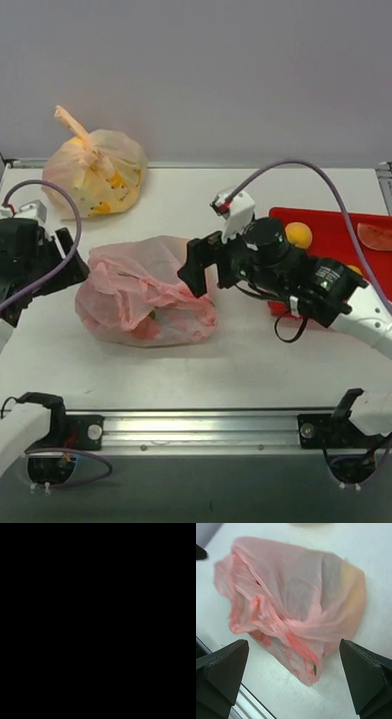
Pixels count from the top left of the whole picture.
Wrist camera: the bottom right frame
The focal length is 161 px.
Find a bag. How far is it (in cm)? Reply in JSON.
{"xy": [299, 596], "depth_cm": 30.4}
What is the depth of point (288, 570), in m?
0.32
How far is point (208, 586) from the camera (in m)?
0.54
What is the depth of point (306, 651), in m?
0.27
